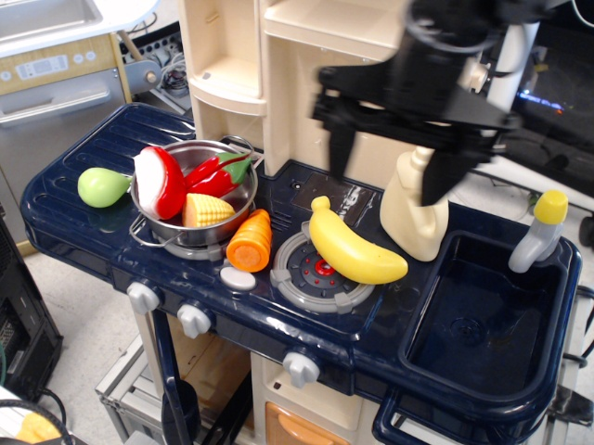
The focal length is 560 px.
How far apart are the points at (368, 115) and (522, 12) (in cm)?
9.1
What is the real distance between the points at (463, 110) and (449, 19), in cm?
5.9
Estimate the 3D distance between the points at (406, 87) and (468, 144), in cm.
4.9
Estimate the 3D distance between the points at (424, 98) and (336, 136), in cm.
5.0
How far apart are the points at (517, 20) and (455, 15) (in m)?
0.026
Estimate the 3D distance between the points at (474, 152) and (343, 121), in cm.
6.8
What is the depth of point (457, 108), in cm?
28.0
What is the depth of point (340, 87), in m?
0.277
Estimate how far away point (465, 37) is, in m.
0.234
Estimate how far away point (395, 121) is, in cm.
29.4
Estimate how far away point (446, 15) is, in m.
0.231
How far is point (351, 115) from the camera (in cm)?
28.7
